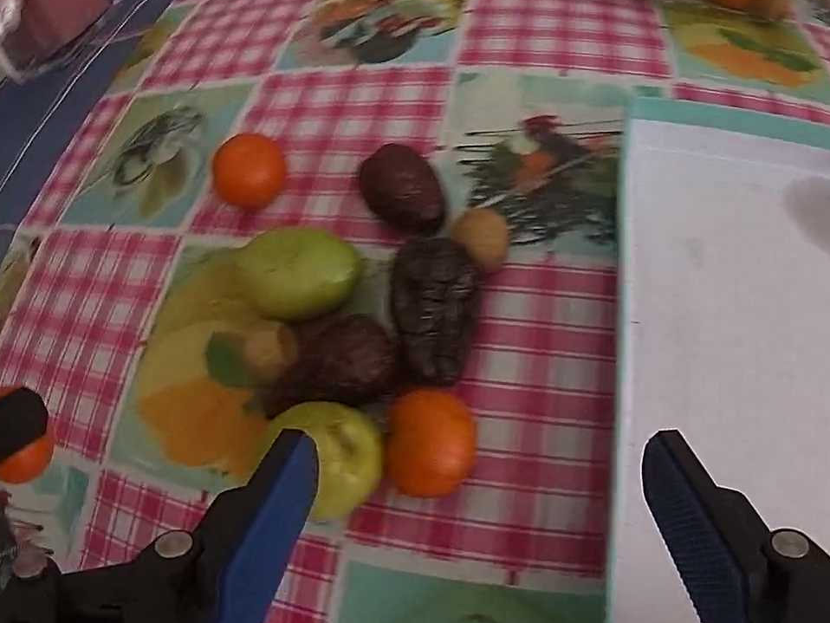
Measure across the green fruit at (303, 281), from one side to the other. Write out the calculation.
Real span ≈ 3.6 cm
Opposite edges: (289, 227), (312, 316)
Span in the image = √((312 − 289)² + (316 − 227)²) = 92 px
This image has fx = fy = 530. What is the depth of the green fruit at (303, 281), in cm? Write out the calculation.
Distance from the camera = focal length × real span ÷ span in the image = 530 × 3.6 ÷ 92 = 20.7 cm
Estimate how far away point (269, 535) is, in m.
0.081
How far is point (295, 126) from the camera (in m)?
0.273
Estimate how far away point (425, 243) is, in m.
0.193
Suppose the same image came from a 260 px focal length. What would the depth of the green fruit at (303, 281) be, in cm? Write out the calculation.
Distance from the camera = focal length × real span ÷ span in the image = 260 × 3.6 ÷ 92 = 10.2 cm
